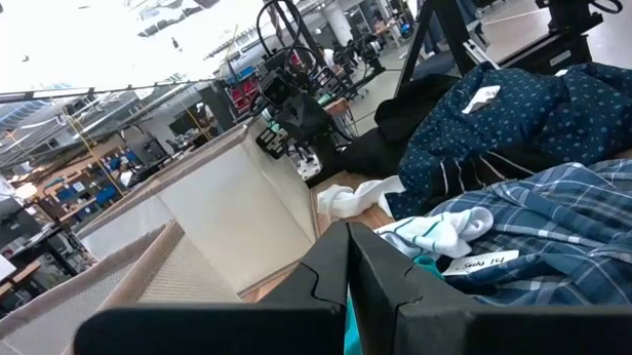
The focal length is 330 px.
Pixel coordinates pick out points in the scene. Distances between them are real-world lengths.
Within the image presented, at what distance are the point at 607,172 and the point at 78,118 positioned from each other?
551.1 cm

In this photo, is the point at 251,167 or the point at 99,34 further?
the point at 99,34

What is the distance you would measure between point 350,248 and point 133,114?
17.558 ft

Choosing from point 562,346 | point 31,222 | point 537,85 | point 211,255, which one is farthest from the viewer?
point 31,222

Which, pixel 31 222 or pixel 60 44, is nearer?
pixel 31 222

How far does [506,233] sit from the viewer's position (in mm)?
255

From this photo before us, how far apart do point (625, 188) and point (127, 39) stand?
203.69 inches

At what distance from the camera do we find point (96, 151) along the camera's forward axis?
4575 mm

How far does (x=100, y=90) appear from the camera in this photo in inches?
173.85

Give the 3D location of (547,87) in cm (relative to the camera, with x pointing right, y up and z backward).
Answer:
(26.1, 10.1, -37.0)

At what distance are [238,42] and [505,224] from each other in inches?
186.33

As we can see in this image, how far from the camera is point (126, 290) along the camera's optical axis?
12.9 cm

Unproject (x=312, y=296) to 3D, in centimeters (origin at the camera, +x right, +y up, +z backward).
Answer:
(-0.1, -2.2, -6.0)

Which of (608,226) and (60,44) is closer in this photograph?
(608,226)

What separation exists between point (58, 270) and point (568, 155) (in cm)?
455.6

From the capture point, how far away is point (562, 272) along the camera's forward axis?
188 millimetres

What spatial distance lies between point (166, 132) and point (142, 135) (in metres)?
0.341

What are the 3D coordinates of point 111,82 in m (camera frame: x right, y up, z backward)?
(-2.741, 1.271, -4.453)

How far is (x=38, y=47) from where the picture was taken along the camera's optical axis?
399.9cm

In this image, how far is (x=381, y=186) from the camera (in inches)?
20.88

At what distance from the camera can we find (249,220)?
0.469m

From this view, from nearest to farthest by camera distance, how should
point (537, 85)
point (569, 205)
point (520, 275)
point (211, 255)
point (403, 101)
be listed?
point (520, 275), point (569, 205), point (537, 85), point (211, 255), point (403, 101)

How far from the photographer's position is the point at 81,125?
4519mm
